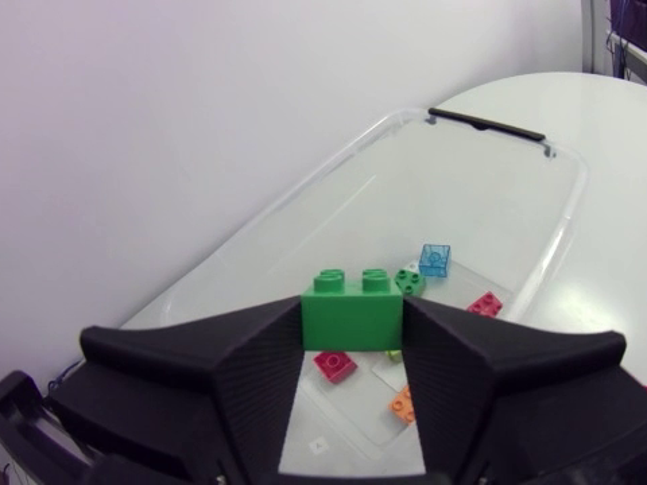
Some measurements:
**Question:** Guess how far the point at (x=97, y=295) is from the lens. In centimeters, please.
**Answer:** 45.0 cm or so.

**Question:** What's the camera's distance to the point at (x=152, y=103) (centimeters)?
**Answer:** About 34.9 cm.

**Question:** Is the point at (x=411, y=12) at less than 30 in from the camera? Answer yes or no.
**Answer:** Yes.

